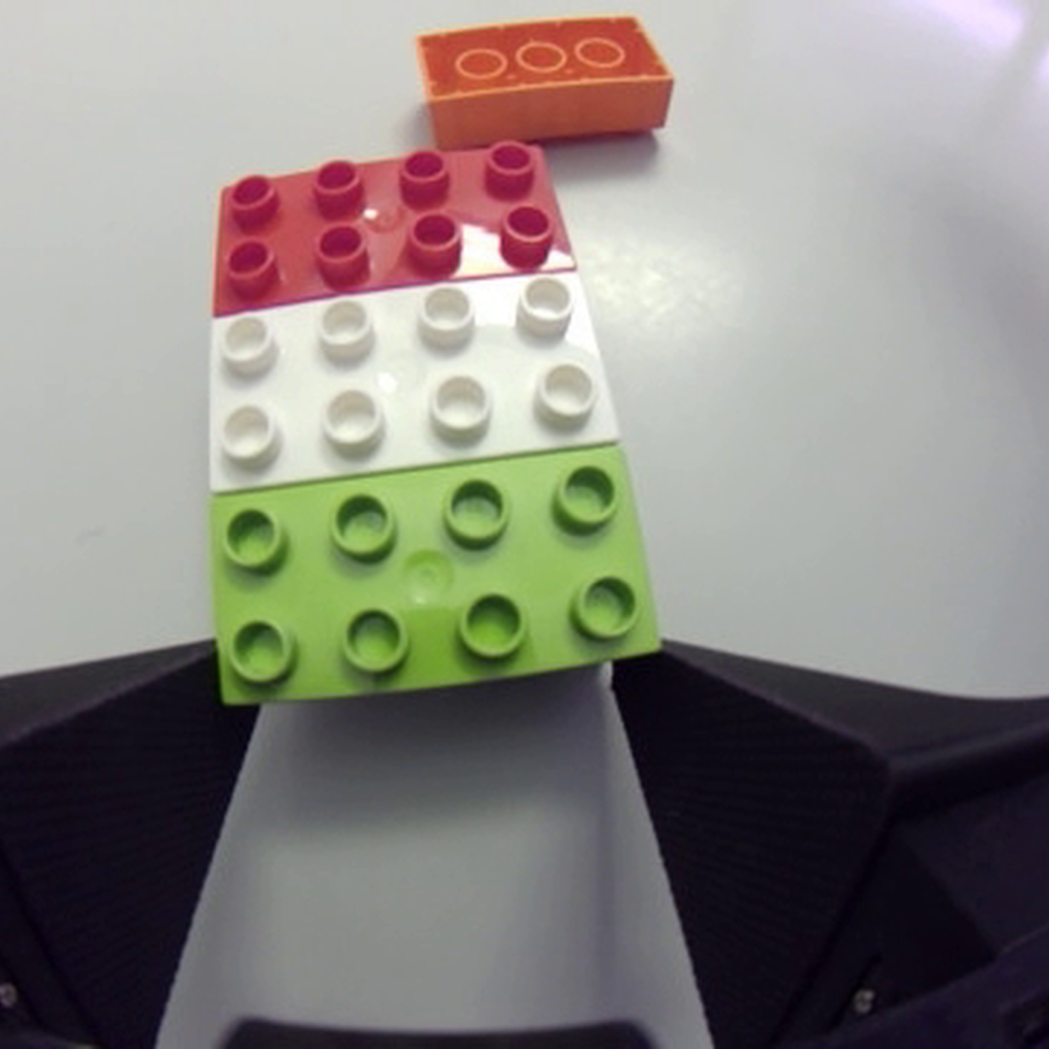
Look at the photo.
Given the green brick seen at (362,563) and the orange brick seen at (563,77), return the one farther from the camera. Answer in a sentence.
From the camera's viewpoint, the farther of the green brick seen at (362,563) and the orange brick seen at (563,77) is the orange brick.
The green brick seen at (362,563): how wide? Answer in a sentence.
To fit around the green brick seen at (362,563), the fingers should spread 3.2cm.
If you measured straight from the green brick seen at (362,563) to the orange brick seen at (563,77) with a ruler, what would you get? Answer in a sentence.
A string stretched from the green brick seen at (362,563) to the orange brick seen at (563,77) would measure 13.5cm.
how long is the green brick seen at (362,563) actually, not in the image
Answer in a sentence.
Measured end to end, the green brick seen at (362,563) is approximately 6.6cm.
